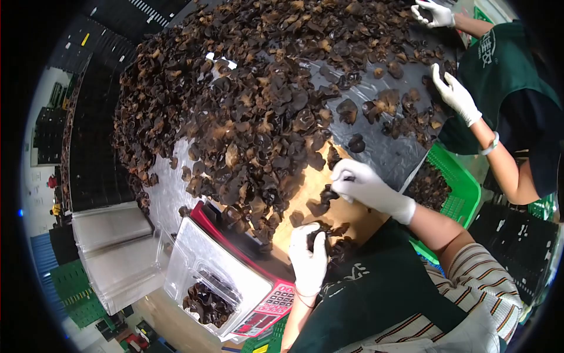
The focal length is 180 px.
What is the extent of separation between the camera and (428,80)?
0.296 metres

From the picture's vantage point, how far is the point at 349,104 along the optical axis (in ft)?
1.088

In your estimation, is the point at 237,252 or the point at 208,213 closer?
the point at 237,252

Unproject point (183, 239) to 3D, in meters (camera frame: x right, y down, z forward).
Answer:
(-0.230, 0.114, 0.291)

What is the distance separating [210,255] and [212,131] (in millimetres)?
235

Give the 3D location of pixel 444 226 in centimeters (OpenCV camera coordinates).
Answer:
(26.1, 8.0, 23.9)

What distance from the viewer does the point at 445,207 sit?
2.301 feet

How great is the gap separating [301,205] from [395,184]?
202mm

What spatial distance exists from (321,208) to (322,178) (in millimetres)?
60

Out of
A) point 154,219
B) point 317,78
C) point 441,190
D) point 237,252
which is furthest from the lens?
point 441,190

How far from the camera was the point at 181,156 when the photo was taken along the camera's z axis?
1.312 ft

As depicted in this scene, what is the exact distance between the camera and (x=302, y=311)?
27.0 cm

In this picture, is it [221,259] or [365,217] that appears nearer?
[221,259]

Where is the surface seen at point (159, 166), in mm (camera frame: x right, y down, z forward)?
(-403, -43, 403)

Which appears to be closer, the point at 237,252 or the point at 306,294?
the point at 306,294

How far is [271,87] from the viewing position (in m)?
0.318

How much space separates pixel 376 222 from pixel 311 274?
0.173m

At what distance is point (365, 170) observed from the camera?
0.928 ft

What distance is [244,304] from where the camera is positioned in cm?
28.9

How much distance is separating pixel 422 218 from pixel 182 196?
1.774 ft

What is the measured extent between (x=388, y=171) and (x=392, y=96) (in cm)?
15.7

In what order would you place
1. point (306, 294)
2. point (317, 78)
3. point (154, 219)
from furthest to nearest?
point (154, 219) → point (317, 78) → point (306, 294)

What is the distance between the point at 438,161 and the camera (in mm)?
638
